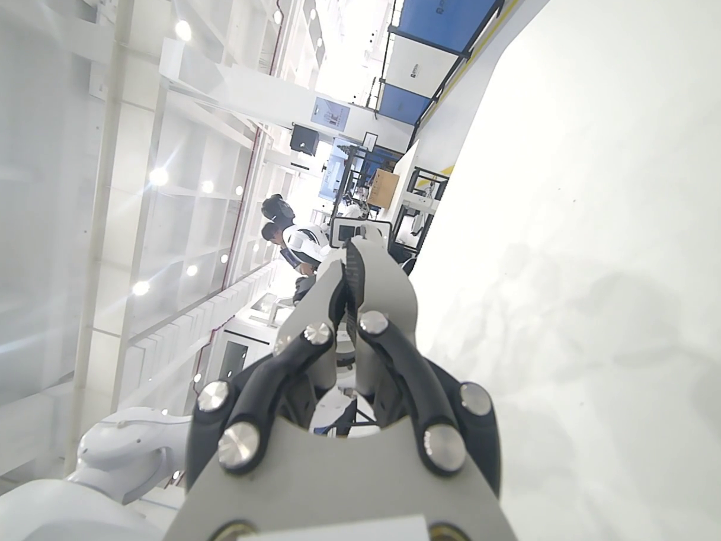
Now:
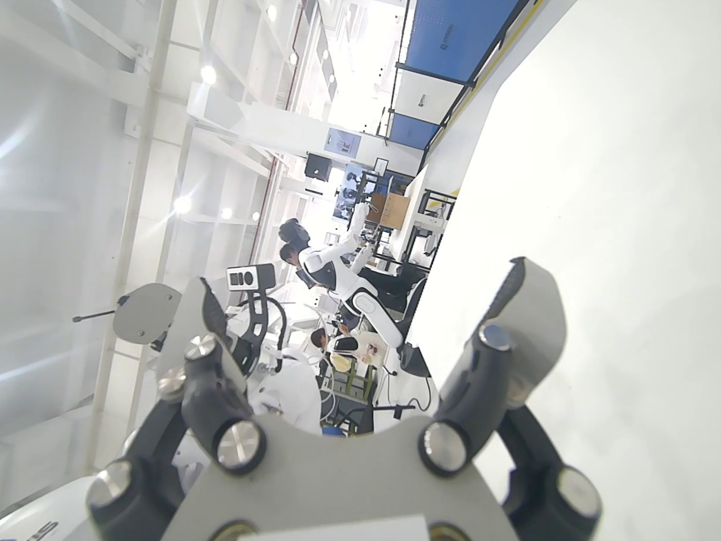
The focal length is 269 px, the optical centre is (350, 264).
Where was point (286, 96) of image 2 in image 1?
[270, 59]
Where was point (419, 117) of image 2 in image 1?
[410, 89]
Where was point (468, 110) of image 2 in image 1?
[461, 84]
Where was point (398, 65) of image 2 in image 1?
[390, 30]
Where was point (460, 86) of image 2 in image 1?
[454, 57]
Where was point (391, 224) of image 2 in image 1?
[379, 203]
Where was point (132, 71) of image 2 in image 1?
[94, 21]
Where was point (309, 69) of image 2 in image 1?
[295, 29]
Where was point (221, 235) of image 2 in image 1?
[203, 210]
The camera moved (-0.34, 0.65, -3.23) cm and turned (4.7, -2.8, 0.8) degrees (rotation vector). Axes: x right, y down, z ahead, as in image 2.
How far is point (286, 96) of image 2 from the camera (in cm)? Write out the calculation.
In image 1: (270, 59)
Lens distortion: small
Without the rotation = (270, 59) rotated by (-4.7, 2.8, -0.8) degrees = (286, 95)
Parallax in y = 95 - 96 = -1 px, too small to triangulate
Depth ≈ 528.7 cm
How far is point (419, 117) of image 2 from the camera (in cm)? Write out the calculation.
In image 1: (410, 89)
Lens distortion: small
Without the rotation = (410, 89) rotated by (-4.7, 2.8, -0.8) degrees = (418, 116)
Parallax in x = 418 - 419 = -1 px, too small to triangulate
Depth ≈ 397.8 cm
